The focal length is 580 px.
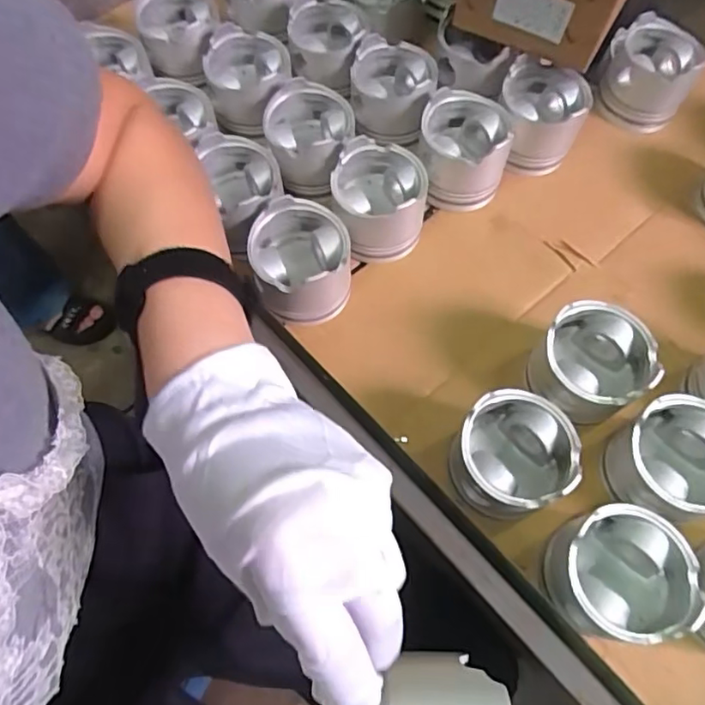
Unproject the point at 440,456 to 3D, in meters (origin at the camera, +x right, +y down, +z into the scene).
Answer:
(0.079, 0.094, 0.520)

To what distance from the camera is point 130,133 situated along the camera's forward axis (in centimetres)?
32.3

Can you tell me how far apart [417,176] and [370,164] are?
0.054m

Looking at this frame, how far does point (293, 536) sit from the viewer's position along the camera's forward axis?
0.201 m

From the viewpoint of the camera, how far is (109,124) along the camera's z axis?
12.34 inches

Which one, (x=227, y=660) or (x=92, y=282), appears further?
(x=92, y=282)

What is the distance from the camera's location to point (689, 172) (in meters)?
0.671

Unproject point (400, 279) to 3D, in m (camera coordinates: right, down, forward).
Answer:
(0.050, -0.075, 0.588)

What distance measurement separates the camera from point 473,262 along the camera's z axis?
0.588m

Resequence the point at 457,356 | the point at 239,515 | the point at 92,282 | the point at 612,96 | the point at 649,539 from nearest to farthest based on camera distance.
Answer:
the point at 239,515, the point at 649,539, the point at 457,356, the point at 612,96, the point at 92,282

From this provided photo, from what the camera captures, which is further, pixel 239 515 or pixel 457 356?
pixel 457 356

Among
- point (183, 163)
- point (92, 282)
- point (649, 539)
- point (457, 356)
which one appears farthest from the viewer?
point (92, 282)

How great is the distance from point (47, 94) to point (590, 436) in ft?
1.607

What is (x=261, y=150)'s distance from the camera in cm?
56.5

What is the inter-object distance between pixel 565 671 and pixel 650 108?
59.9 cm

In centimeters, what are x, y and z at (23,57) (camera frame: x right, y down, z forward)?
(-14.2, -12.7, 24.8)

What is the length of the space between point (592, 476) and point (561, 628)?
159 mm

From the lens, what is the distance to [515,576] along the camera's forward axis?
40.3 centimetres

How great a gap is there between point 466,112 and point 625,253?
22.8 centimetres

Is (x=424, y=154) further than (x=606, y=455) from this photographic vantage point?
Yes

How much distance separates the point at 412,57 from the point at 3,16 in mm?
481

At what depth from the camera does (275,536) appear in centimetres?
20.0

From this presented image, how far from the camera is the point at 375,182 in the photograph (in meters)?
0.602
